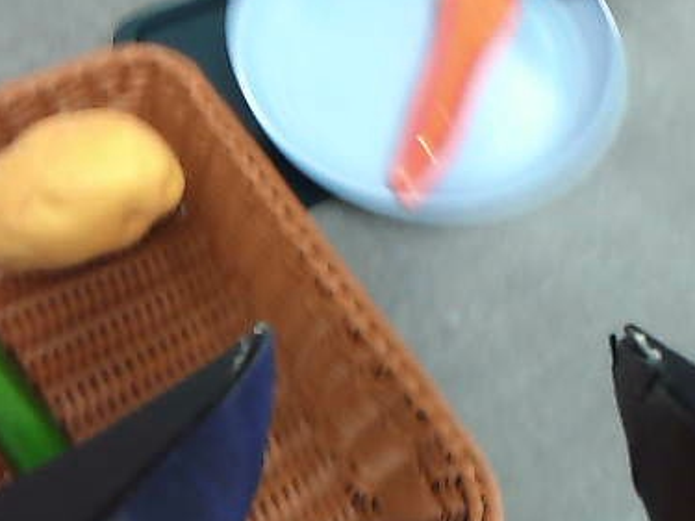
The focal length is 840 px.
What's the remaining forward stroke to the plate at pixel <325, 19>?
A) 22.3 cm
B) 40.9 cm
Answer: B) 40.9 cm
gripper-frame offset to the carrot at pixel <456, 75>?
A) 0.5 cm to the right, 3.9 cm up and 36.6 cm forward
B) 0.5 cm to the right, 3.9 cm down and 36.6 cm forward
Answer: B) 0.5 cm to the right, 3.9 cm down and 36.6 cm forward
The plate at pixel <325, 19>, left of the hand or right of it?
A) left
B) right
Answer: A) left
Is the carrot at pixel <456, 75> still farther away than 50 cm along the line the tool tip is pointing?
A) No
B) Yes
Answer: A) No
